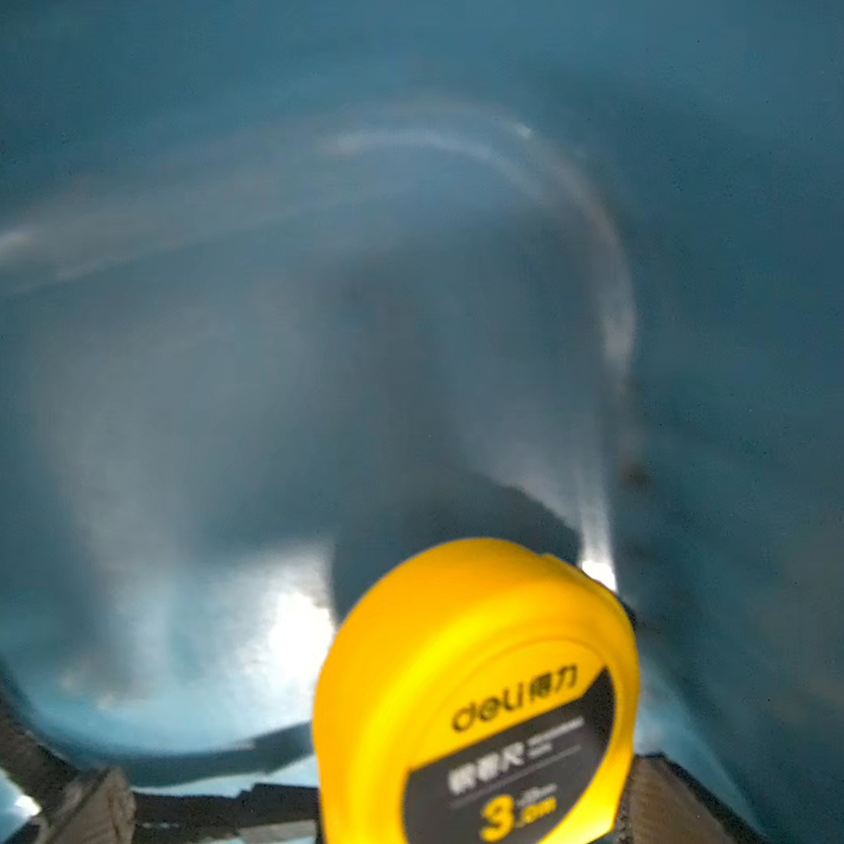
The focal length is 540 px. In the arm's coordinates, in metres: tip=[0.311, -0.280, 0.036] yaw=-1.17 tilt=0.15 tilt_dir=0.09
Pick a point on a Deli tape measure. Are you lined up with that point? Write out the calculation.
Deli tape measure: at (473, 724)
Where the gripper would land: (356, 784)
Gap right in the image ≈ 0.018 m
Gap up in the image ≈ 0.019 m
Image right, in the arm's axes = (cos(yaw), sin(yaw)) = (cos(-1.17), sin(-1.17)) = (0.390, -0.921)
Image up, in the arm's axes = (-sin(yaw), cos(yaw)) = (0.921, 0.390)
Move = gap right × image right + gap up × image up = 0.018 × (0.390, -0.921) + 0.019 × (0.921, 0.390) = (0.025, -0.009) m
New position = tip + move = (0.311, -0.280) + (0.025, -0.009) = (0.336, -0.289) m
Length of the move = √(0.025² + (-0.009)²) = 0.027 m
Lined up (within 0.02 m)? 0.027 ≥ 0.02, so no
